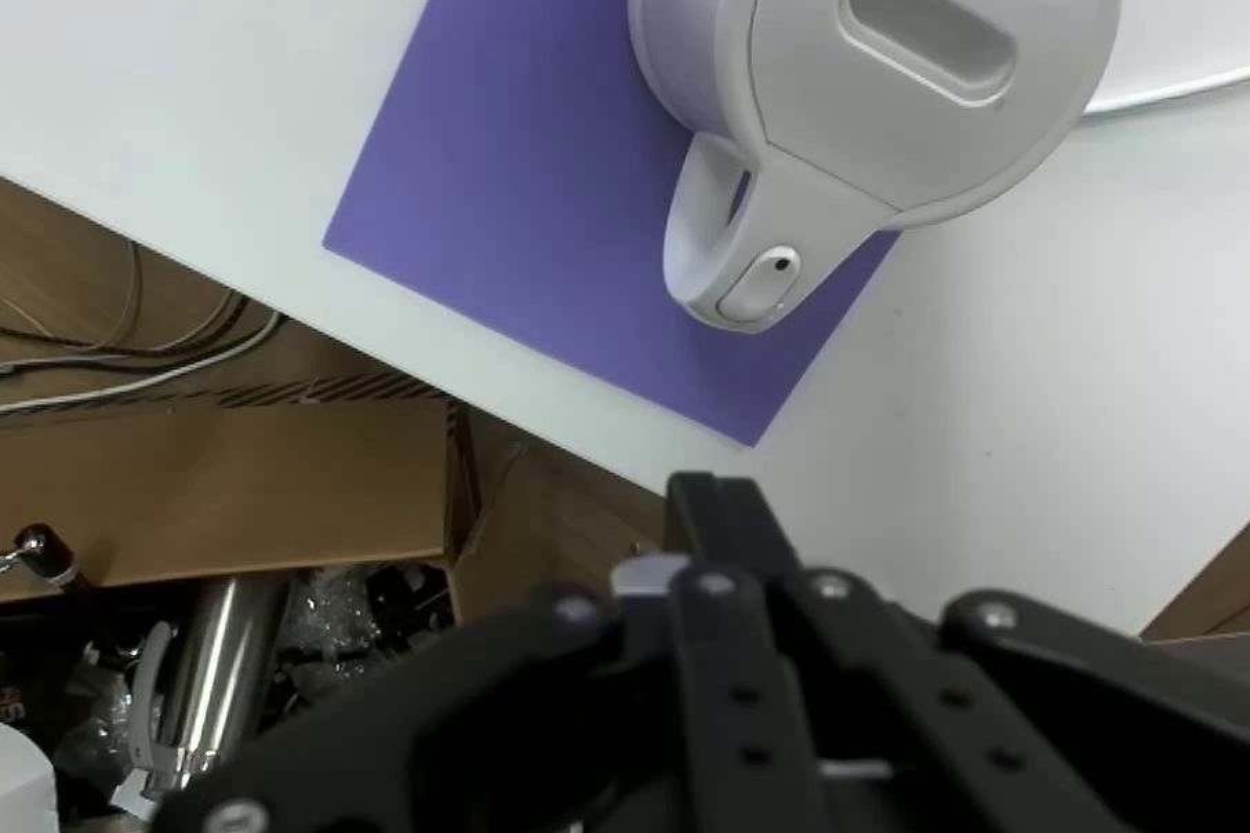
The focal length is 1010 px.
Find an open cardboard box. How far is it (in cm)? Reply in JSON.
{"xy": [266, 495], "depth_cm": 95.0}
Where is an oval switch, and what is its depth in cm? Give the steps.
Position in the image: (754, 286)
Endpoints: (734, 321), (795, 252)
Size in the image = √((795 − 734)² + (321 − 252)²) = 92 px
Real size ≈ 3.2 cm
Distance from the camera = focal length × real size ÷ size in the image = 1010 × 3.2 ÷ 92 = 35.1 cm
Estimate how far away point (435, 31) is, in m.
0.464
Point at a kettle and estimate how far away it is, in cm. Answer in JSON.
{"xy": [923, 139], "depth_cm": 31.5}
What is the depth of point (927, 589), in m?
0.611
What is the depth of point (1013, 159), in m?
0.320
